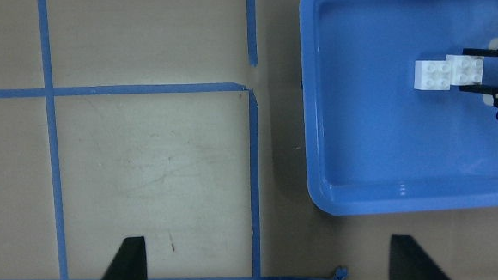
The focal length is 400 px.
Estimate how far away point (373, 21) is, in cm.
45.3
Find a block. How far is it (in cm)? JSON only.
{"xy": [432, 74], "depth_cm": 43.9}
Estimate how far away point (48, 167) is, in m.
0.48
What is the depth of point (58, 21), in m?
0.46
